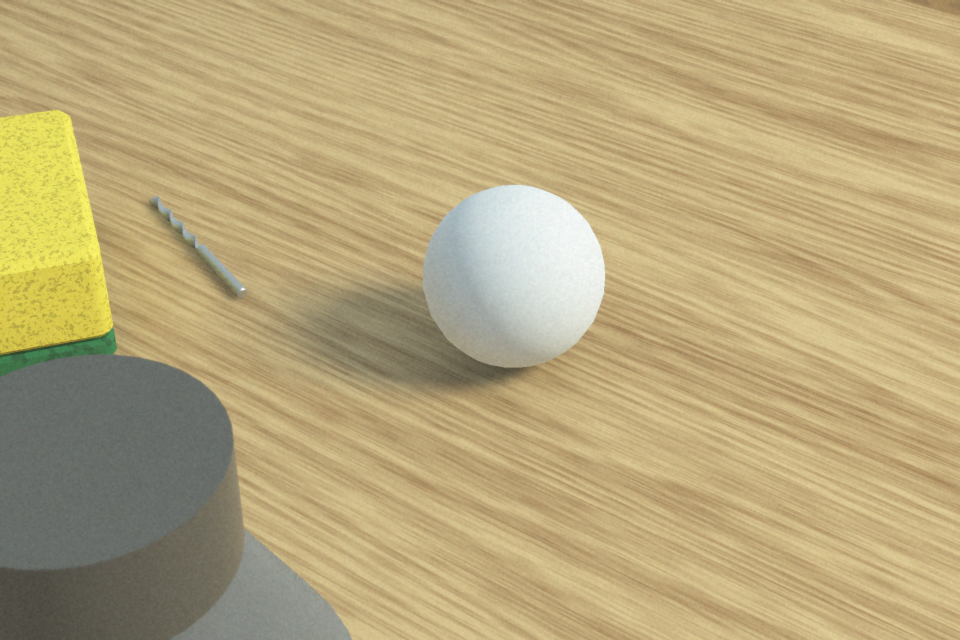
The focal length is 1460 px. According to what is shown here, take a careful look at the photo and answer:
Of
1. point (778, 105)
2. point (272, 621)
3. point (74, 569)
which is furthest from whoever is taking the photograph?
point (778, 105)

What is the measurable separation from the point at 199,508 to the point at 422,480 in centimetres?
18.7

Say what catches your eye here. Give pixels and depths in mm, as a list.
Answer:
- ball [513, 276]: 321 mm

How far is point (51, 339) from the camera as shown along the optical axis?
341 mm

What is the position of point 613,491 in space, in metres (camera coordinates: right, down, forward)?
(0.029, 0.037, 0.316)

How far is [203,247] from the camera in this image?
15.07 inches

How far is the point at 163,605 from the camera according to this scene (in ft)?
0.44

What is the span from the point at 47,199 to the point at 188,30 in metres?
0.16

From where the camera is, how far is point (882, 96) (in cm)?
46.1

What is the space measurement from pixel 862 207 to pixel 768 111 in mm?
57

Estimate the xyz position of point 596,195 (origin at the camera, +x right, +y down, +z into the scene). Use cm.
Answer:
(3.3, -3.5, 41.2)

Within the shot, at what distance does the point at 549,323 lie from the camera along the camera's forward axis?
1.070ft

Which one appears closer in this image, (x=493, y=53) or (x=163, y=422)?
(x=163, y=422)

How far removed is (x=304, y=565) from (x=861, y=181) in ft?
0.69

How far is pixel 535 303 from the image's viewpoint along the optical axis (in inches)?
12.71

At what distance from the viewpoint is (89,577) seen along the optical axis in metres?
0.13

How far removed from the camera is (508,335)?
0.33m

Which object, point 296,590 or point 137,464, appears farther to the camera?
point 296,590
